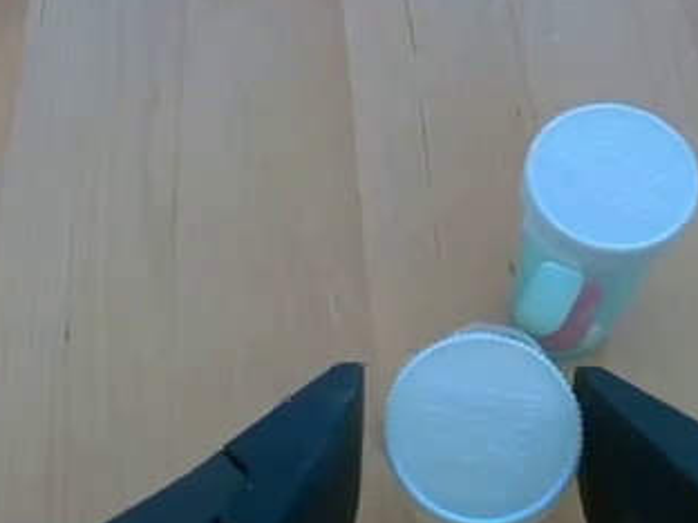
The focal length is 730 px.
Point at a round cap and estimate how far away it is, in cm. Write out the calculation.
Location: (479, 421)
Edge pixels: (438, 343), (527, 521)
Span in the image = sqrt((527 - 438)^2 + (521 - 343)^2) = 199 px
Actual span ≈ 2.6 cm
Depth = focal length * actual span / span in the image = 730 * 2.6 / 199 = 9.5 cm
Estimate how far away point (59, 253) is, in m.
0.180
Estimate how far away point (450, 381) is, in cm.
9.9
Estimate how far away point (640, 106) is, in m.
0.189
